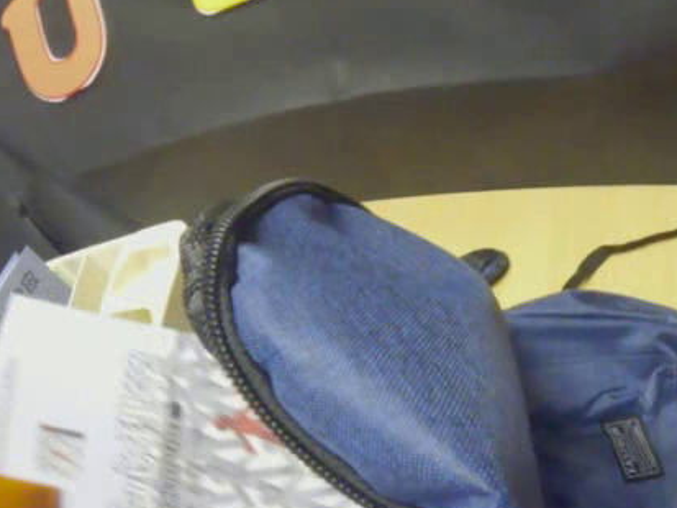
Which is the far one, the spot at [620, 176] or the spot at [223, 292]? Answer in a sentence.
In terms of distance to the camera, between the spot at [620, 176] and the spot at [223, 292] the larger belongs to the spot at [620, 176].
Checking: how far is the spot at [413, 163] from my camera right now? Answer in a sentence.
The distance from the camera to the spot at [413, 163] is 25 inches.
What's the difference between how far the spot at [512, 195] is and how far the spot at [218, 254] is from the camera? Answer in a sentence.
The front-to-back separation from the spot at [218, 254] back to the spot at [512, 195] is 19 inches.
